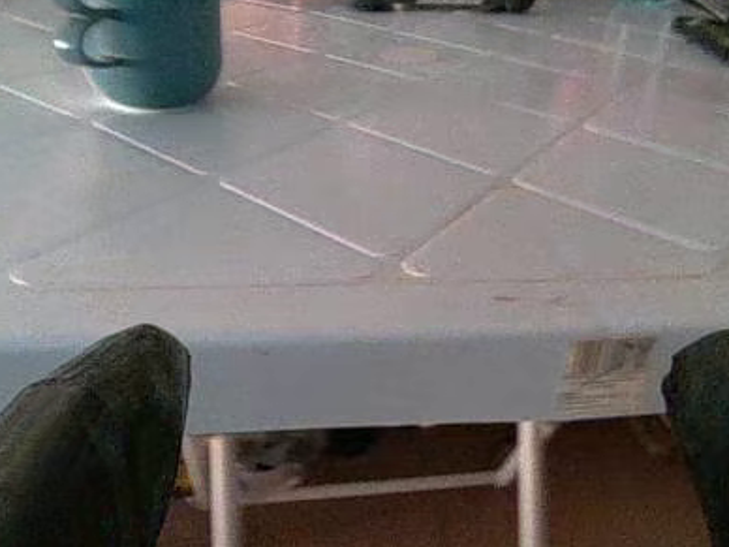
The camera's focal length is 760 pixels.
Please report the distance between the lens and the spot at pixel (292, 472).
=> About 101 centimeters
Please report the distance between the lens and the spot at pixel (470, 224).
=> About 32 centimeters
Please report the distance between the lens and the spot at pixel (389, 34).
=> About 65 centimeters
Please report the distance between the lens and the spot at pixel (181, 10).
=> About 40 centimeters
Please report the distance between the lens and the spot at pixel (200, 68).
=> About 43 centimeters
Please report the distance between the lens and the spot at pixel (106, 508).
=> About 7 centimeters
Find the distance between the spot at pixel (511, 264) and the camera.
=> About 29 centimeters
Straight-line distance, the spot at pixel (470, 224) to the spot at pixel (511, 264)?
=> About 4 centimeters
